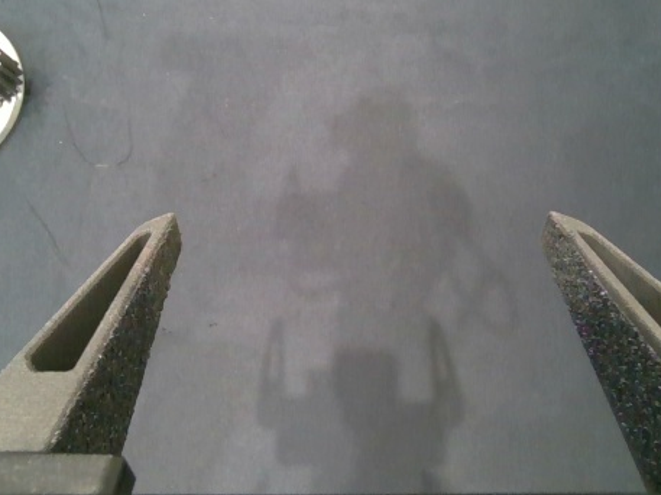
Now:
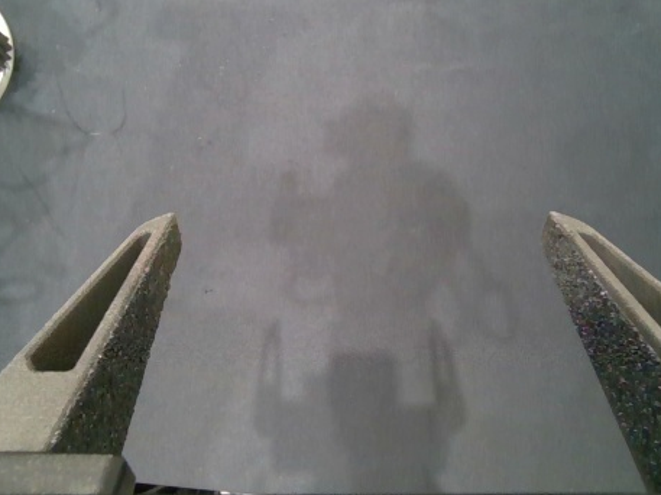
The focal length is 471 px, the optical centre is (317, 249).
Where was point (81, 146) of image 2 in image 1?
[88, 178]
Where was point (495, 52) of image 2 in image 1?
[500, 85]
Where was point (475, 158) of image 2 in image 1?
[478, 193]
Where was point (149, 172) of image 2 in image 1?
[155, 205]
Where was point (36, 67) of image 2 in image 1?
[43, 99]
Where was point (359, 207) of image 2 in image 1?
[363, 242]
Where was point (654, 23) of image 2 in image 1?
[659, 57]
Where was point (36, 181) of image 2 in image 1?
[44, 212]
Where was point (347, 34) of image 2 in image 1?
[352, 66]
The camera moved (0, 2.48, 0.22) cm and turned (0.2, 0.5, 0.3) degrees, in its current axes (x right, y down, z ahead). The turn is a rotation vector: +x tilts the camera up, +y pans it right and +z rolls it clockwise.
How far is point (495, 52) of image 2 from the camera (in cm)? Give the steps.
Match in image 1: (500, 85)
Lens distortion: small
With the camera's turn undone = (500, 85) rotated by (-0.2, -0.5, -0.3) degrees = (494, 86)
Parallax in y = 86 - 52 = 34 px
Pixels from centre = 86 - 249 = -163 px
Depth = (focal length * move down - pixels from centre * move ahead) / parallax = (471 * 2.48 - (-163) * 0.22) / 34 = (1168.08 - (-35.86)) / 34 = 1203.94 / 34 = 35.4 cm
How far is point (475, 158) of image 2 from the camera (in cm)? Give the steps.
Match in image 1: (478, 193)
Lens distortion: small
With the camera's turn undone = (478, 193) rotated by (-0.2, -0.5, -0.3) degrees = (473, 194)
Parallax in y = 194 - 158 = 36 px
Pixels from centre = 194 - 249 = -55 px
Depth = (focal length * move down - pixels from centre * move ahead) / parallax = (471 * 2.48 - (-55) * 0.22) / 36 = (1168.08 - (-12.1)) / 36 = 1180.18 / 36 = 32.8 cm
